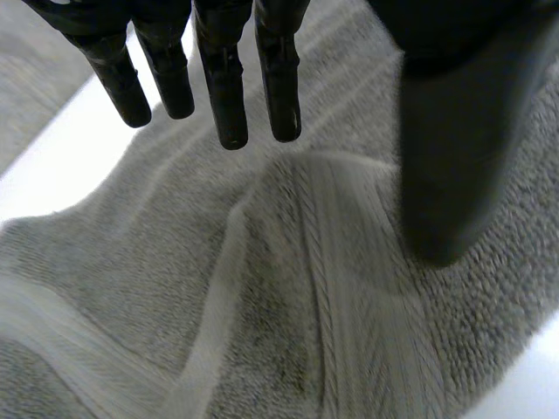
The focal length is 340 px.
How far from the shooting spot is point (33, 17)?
546mm

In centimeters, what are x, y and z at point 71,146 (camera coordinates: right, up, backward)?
(-29.6, 9.4, -48.1)

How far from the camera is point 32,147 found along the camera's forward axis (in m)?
0.545

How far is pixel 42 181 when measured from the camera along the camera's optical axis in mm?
456

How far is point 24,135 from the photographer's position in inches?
21.86

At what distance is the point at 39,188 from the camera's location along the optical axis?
446 millimetres

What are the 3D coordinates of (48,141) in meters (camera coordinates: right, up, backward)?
(-0.361, 0.110, -0.529)

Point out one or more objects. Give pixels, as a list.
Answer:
- towel [288,288]

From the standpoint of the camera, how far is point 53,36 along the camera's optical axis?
57.0 cm

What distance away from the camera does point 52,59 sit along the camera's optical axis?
1.882 ft

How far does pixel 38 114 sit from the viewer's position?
567 mm
